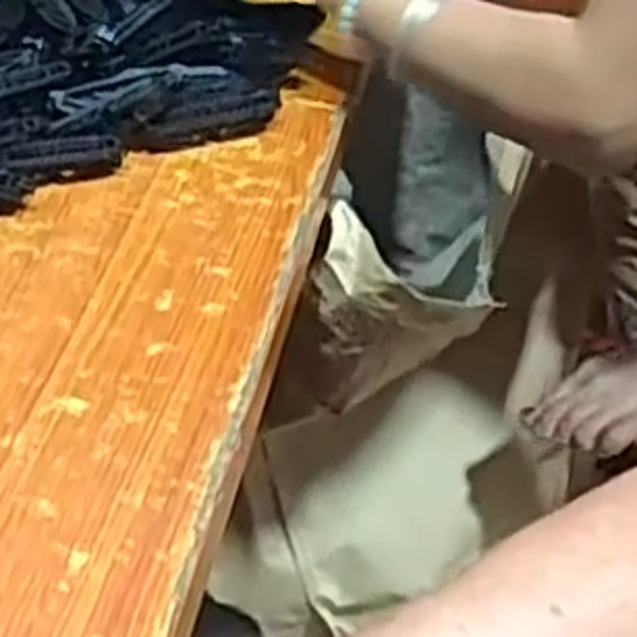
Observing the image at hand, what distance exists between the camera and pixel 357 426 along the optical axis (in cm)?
85.1

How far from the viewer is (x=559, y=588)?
1.126ft

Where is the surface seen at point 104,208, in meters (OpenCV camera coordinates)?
(-0.110, -0.056, 0.597)

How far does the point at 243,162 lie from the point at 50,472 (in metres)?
0.222

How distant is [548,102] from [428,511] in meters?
0.362

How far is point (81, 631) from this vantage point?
0.429 metres

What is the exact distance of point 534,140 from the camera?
58.8cm

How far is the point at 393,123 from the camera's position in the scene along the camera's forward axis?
3.269 ft

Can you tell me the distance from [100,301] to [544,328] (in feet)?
1.447

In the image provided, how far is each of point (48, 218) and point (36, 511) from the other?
18.2cm

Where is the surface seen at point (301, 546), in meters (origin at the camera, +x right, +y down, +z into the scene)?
(-0.013, 0.152, 0.831)

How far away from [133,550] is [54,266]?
0.169 meters

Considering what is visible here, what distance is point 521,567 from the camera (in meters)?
0.353

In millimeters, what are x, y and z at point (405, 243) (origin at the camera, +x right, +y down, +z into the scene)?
(78, -70, 1081)

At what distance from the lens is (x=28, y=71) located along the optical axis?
0.631 metres

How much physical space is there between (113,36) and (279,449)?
0.330 meters

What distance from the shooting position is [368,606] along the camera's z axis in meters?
0.844

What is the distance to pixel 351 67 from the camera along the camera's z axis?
68.3 cm
